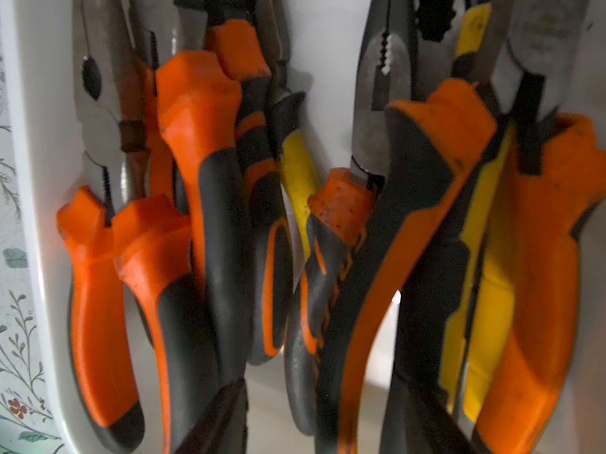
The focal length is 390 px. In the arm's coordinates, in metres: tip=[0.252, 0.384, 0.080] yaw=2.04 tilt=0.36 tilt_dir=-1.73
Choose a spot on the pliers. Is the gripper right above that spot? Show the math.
Pliers: pixel (341, 204)
Where the gripper would land: (334, 401)
Error right in the image ≈ -0.007 m
Error up in the image ≈ 0.039 m
Image right, in the arm's axes = (cos(yaw), sin(yaw)) = (cos(2.04), sin(2.04)) = (-0.452, 0.892)
Image up, in the arm's axes = (-sin(yaw), cos(yaw)) = (-0.892, -0.452)
Move = error right × image right + error up × image up = -0.007 × (-0.452, 0.892) + 0.039 × (-0.892, -0.452) = (-0.032, -0.024) m
Target = tip + move = (0.252, 0.384) + (-0.032, -0.024) = (0.220, 0.360) m
Distance to move = √((-0.032)² + (-0.024)²) = 0.040 m
Lined up (within 0.02 m)? 0.040 ≥ 0.02, so no
